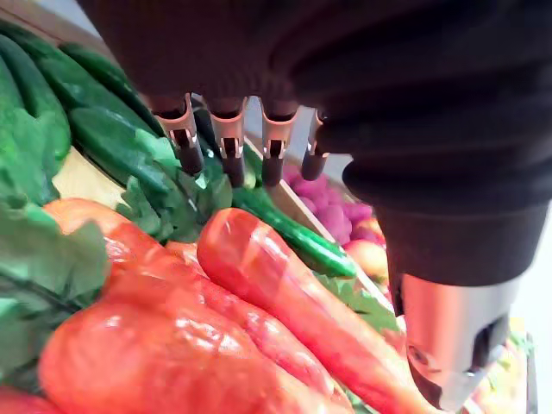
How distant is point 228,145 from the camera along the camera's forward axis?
0.163m

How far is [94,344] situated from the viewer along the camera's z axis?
7.5cm

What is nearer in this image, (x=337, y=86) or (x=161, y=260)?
(x=337, y=86)

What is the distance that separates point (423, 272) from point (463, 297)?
0.41 inches

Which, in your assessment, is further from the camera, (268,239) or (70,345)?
(268,239)

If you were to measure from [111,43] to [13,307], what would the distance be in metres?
0.085

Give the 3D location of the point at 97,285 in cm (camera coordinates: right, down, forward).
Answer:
(-6.6, 2.5, 9.3)

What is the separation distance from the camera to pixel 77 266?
0.094m

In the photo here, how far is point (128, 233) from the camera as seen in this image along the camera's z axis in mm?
110

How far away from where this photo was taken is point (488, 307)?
0.217 feet

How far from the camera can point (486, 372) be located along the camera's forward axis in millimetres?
78

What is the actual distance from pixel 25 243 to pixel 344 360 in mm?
131

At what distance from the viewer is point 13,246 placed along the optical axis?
8.4 cm

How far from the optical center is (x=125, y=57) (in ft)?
0.230

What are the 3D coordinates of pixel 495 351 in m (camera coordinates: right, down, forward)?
(0.060, 0.039, 0.074)

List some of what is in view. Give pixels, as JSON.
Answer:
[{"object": "carrot", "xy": [285, 294]}]

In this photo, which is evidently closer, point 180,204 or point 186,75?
point 186,75
